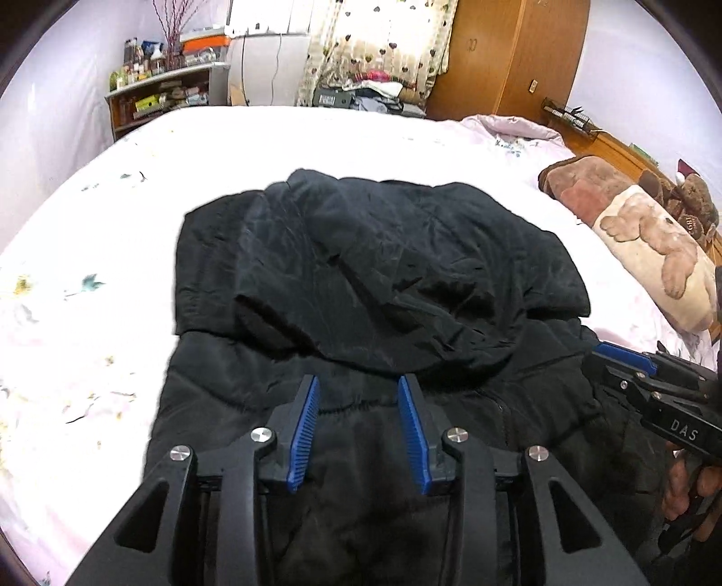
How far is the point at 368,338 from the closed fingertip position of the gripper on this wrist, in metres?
0.058

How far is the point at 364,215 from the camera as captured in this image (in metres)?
0.217

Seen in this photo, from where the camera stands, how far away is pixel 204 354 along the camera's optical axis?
168 millimetres

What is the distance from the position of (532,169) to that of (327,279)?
1.113 metres

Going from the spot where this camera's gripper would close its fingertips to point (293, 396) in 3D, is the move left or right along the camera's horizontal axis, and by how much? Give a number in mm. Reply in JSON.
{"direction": "left", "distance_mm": 39}

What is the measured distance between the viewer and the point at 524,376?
20.1cm

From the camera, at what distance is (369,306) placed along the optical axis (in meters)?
0.188

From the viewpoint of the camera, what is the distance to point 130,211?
28.5 cm

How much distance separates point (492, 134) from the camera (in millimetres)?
1044

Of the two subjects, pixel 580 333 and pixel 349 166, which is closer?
pixel 580 333

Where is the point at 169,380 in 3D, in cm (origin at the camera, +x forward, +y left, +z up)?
(15.1, 12.5, -4.8)

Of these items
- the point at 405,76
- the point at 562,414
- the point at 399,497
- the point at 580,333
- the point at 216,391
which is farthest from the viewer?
the point at 405,76

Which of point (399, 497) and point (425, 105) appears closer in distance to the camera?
point (399, 497)

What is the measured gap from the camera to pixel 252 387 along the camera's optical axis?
0.536 ft

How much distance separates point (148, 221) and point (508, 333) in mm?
436

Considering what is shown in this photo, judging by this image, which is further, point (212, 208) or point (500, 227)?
point (500, 227)

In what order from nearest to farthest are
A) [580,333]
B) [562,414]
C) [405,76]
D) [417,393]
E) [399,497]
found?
[417,393]
[399,497]
[562,414]
[580,333]
[405,76]

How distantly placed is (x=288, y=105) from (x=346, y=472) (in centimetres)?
208.8

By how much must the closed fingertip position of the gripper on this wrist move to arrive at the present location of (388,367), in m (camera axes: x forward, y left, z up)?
(0.051, -0.021, -0.004)

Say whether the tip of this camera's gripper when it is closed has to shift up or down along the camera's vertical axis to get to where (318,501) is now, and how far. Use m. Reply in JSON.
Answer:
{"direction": "down", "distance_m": 0.072}

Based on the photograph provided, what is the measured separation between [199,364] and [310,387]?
104 millimetres

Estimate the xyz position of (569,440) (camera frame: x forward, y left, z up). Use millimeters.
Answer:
(160, -176, -108)

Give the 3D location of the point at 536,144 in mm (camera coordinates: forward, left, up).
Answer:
(908, -829, 758)

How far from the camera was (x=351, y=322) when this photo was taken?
7.47 inches

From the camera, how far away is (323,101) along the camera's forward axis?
4.369 feet

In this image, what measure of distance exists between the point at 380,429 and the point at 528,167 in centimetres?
116.5

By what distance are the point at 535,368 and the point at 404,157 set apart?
1.869 feet
